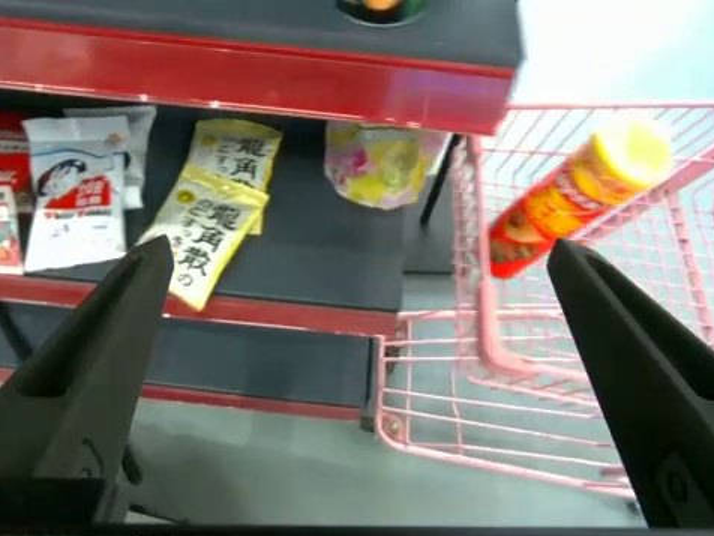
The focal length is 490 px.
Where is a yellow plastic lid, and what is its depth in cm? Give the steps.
Pixel: (630, 137)
Endpoints: (607, 118), (665, 177)
Apparent size = √((665 - 607)² + (177 - 118)²) = 83 px
Actual size ≈ 6.6 cm
Distance from the camera = focal length · actual size / apparent size = 490 · 6.6 / 83 = 39.0 cm
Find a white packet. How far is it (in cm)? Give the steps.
Pixel: (77, 144)
Endpoints: (75, 119), (77, 265)
Apparent size = √((77 - 75)² + (265 - 119)²) = 146 px
Actual size ≈ 20.7 cm
Distance from the camera = focal length · actual size / apparent size = 490 · 20.7 / 146 = 69.5 cm
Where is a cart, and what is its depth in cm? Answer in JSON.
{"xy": [488, 406], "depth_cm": 110.0}
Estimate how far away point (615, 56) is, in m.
1.637
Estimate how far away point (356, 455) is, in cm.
105.4
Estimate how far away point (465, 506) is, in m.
1.034
